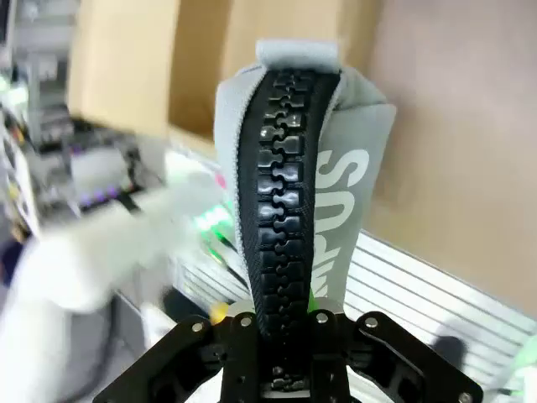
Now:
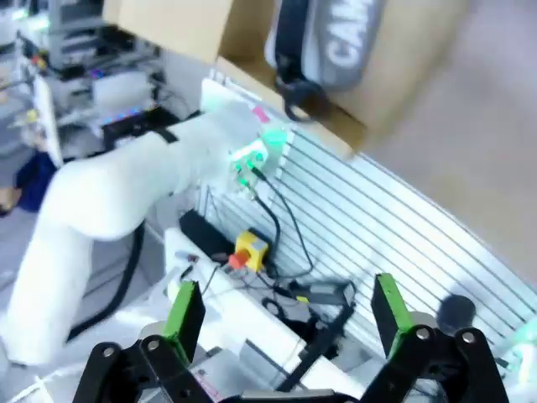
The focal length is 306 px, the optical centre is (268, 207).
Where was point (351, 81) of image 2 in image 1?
hidden
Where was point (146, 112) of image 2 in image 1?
[123, 190]
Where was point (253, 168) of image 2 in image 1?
[222, 238]
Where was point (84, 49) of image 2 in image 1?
[62, 126]
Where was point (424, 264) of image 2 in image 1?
[403, 311]
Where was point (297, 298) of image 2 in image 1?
hidden
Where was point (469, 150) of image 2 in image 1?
[420, 183]
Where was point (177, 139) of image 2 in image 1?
[141, 211]
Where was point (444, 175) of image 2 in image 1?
[399, 214]
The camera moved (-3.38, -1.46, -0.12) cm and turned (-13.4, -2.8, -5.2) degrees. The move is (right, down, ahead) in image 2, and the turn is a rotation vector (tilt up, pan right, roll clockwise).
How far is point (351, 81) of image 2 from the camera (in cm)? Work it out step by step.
Match in image 1: hidden, so can't triangulate
Estimated depth ≈ 28.4 cm
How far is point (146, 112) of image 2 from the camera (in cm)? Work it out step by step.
Match in image 1: (123, 190)
Lens distortion: too large to triangulate
Estimated depth ≈ 204.4 cm
